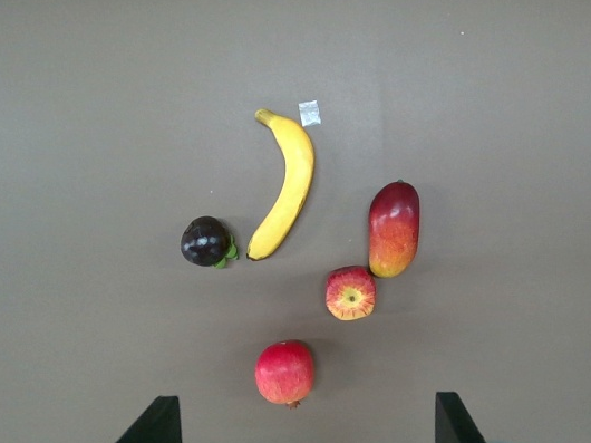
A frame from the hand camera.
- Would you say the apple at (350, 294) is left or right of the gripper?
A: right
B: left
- A
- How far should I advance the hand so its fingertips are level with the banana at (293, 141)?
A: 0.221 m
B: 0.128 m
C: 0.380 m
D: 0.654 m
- C
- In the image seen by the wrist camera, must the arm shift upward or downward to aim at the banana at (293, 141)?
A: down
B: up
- B
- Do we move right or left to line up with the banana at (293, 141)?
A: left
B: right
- A
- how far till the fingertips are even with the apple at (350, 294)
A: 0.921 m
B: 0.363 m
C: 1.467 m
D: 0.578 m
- B
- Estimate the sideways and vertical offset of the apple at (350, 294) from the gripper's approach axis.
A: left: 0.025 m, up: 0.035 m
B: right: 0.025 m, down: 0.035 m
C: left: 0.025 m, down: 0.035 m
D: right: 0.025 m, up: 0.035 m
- B
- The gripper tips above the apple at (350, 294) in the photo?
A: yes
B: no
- B
